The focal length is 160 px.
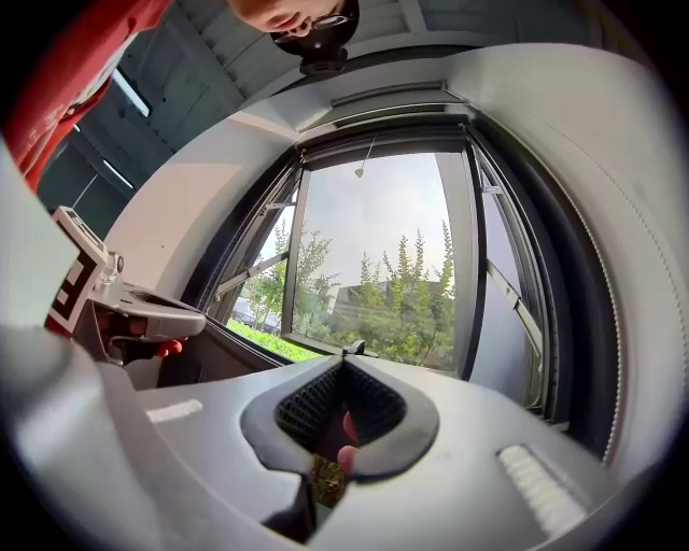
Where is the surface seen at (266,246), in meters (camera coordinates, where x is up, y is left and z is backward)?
(0.107, 0.282, -0.558)

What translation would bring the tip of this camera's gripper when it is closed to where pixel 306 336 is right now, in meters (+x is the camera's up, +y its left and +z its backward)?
(-0.186, 0.142, -0.513)

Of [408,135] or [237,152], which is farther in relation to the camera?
[408,135]

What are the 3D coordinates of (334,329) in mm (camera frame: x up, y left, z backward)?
(-194, 34, -573)

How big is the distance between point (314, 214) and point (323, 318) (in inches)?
16.30

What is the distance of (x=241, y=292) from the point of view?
488mm

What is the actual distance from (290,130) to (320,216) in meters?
0.44

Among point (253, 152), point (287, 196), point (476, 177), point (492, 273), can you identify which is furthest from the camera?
point (287, 196)

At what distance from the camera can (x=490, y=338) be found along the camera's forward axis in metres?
0.32

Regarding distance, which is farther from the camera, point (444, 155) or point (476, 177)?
point (444, 155)

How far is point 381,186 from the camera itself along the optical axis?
0.54 meters

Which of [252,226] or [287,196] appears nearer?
[252,226]

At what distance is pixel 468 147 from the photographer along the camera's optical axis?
37.7 centimetres

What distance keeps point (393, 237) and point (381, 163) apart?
31.1 cm

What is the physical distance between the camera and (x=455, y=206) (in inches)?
17.34

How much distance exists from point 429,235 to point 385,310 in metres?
0.28

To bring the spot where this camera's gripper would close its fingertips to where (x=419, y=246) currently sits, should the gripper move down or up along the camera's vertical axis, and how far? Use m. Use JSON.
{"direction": "up", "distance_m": 0.145}

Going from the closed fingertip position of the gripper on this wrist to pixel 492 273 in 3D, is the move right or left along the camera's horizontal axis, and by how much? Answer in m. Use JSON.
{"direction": "right", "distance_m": 0.376}

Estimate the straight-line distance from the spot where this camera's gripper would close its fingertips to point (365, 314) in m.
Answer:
0.44

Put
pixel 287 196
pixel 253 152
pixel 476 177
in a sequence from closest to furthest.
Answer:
pixel 476 177 → pixel 253 152 → pixel 287 196

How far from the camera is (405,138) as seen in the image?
0.46 meters

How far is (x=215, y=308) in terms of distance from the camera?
0.40 meters

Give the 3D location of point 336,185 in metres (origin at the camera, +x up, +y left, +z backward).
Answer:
(0.370, 0.030, -0.615)

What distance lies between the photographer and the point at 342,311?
0.56 metres

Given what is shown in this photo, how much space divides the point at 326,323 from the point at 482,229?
1.927ft

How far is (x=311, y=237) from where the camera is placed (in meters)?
0.64

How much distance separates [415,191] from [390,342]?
51.4 centimetres
